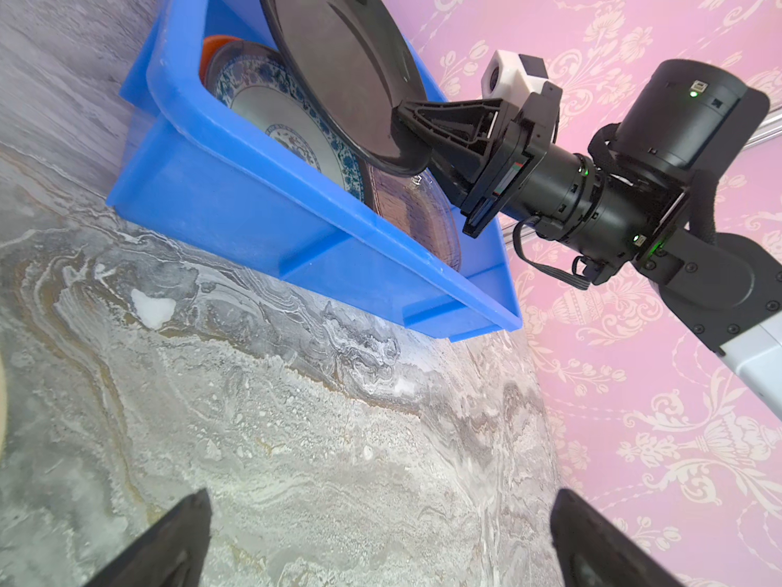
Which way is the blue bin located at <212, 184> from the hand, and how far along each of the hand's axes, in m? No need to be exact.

0.08 m to the left / 0.06 m up / 0.10 m forward

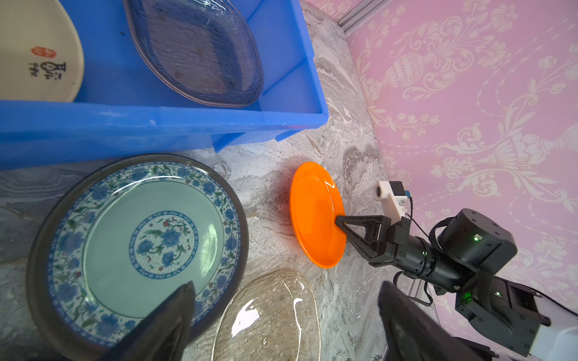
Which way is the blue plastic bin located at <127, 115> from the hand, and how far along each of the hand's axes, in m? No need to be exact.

0.08 m to the left / 0.07 m up / 0.04 m forward

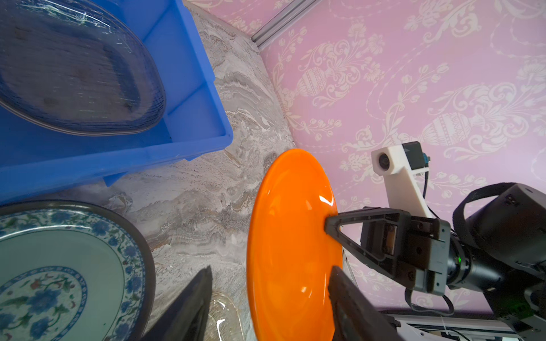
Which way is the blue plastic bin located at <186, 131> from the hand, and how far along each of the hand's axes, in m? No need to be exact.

0.11 m to the left / 0.01 m up / 0.19 m forward

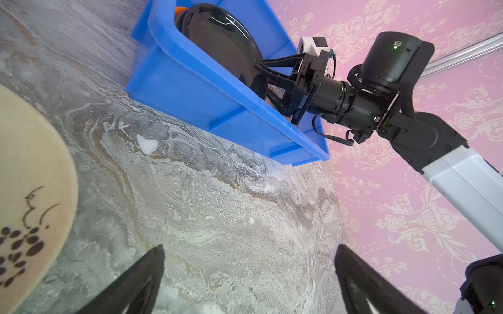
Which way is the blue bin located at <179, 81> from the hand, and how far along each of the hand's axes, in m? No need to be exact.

0.06 m to the left / 0.07 m up / 0.10 m forward

